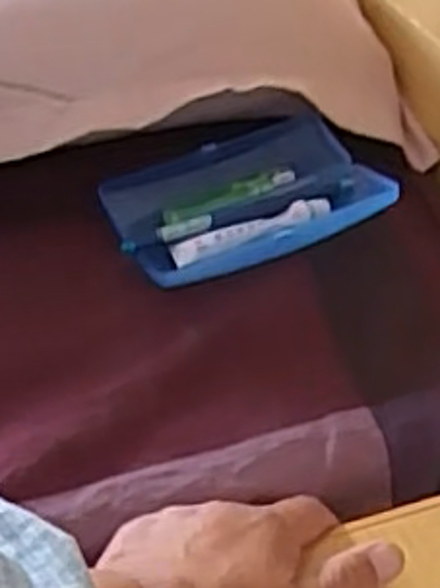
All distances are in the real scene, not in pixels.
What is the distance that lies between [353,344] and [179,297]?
97mm

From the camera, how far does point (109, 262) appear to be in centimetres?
63.1

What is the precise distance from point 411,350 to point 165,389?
0.13 m

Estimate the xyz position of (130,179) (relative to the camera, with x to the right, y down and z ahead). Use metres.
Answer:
(-0.055, -0.070, 0.673)

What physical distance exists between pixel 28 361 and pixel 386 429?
7.38 inches

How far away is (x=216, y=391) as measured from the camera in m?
0.57

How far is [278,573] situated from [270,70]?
1.160 feet

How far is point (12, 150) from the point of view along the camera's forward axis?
658mm

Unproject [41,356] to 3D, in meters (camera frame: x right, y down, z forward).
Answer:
(-0.093, 0.032, 0.572)

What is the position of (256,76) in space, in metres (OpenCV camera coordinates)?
(0.022, -0.133, 0.686)

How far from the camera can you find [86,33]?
2.224 feet

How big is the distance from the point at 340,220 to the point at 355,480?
0.493ft

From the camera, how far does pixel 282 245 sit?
62.5cm

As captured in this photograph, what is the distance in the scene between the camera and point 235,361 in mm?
581

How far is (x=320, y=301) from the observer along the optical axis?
1.991ft

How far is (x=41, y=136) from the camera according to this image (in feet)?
2.18

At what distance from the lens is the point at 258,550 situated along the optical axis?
45.2 centimetres

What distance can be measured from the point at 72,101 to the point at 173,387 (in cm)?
20.2
